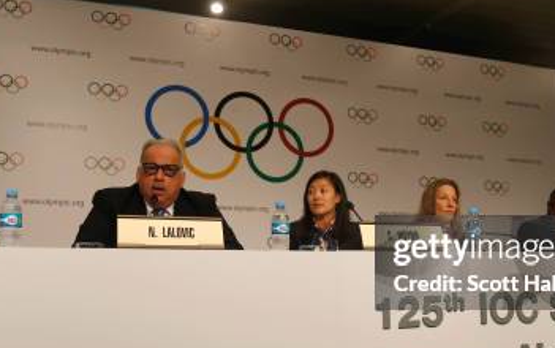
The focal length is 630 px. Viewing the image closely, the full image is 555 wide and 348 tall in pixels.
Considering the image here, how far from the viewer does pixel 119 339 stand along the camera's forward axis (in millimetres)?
1275

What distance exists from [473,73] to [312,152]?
5.09 feet

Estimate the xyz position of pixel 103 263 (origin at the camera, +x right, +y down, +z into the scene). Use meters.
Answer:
(-0.36, 0.18, 1.30)

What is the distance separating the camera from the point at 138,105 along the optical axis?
3935 millimetres

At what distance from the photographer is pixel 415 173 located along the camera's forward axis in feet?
14.9

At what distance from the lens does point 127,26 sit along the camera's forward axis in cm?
398

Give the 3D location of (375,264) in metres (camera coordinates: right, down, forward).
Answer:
(0.23, 0.21, 1.47)

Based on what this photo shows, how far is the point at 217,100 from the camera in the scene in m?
4.12

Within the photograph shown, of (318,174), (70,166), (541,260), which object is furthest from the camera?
(70,166)

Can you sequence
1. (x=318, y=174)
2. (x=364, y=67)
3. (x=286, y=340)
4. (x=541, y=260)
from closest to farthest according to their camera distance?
(x=286, y=340), (x=541, y=260), (x=318, y=174), (x=364, y=67)

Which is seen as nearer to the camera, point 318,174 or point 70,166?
point 318,174

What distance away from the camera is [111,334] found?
1.27 m

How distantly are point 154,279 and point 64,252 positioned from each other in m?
0.19

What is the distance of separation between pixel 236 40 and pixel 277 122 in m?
0.62

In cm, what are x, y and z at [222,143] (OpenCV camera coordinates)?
(-36, -20, 407)

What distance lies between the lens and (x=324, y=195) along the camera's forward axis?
2.77 meters

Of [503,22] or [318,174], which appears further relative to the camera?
[503,22]

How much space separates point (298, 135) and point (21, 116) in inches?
68.5

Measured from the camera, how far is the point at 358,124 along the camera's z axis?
4458 mm

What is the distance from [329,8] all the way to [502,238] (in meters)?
3.27

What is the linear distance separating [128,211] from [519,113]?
3.67 metres

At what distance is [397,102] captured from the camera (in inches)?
181

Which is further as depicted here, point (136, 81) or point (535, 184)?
point (535, 184)
